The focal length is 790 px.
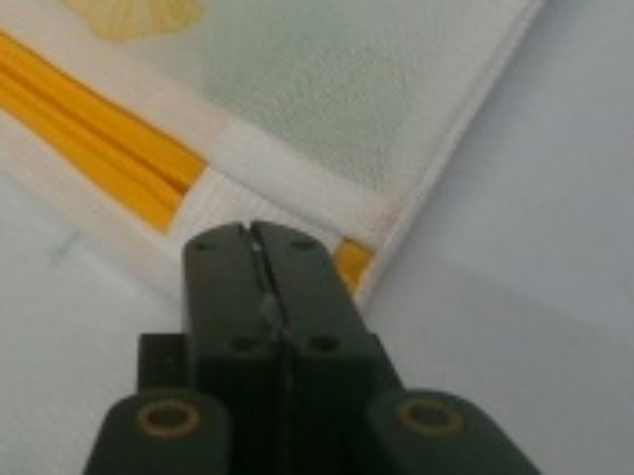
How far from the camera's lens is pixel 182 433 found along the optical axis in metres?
0.07

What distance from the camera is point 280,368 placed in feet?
0.24

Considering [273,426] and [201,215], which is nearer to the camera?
[273,426]

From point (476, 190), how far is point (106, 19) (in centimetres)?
6.9

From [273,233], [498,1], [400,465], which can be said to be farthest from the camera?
[498,1]

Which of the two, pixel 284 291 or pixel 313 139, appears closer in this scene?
pixel 284 291

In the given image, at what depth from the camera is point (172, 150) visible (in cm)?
12.2

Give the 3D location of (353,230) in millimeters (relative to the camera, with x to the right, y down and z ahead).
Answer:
(4, -1, 111)

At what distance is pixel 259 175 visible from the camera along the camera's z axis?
11.6cm

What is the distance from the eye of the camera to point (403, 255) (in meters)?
0.11

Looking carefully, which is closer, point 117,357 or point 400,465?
point 400,465

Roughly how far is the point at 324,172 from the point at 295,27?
2.6cm

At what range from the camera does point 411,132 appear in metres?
0.12

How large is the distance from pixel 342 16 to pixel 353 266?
4.1cm

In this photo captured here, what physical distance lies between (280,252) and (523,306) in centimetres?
3.5

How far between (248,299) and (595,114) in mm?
60

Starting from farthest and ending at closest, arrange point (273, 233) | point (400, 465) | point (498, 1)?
1. point (498, 1)
2. point (273, 233)
3. point (400, 465)

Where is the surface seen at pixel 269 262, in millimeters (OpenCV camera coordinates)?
(-5, 3, 87)

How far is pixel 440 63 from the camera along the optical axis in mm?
119

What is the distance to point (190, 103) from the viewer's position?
4.86 inches

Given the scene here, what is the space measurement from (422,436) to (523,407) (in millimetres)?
39

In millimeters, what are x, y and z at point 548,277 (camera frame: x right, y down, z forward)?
(29, 5, 107)

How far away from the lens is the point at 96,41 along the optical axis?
0.13 m
